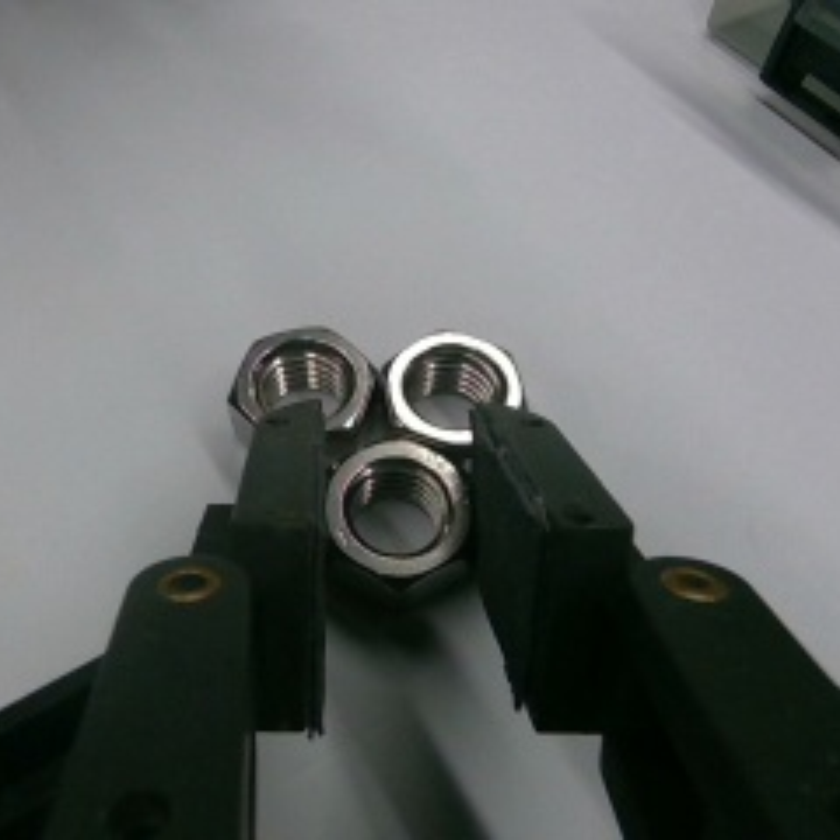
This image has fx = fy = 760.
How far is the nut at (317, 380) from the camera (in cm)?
10.3
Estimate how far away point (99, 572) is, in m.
0.11
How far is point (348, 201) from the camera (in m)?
0.15
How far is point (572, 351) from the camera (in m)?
0.13
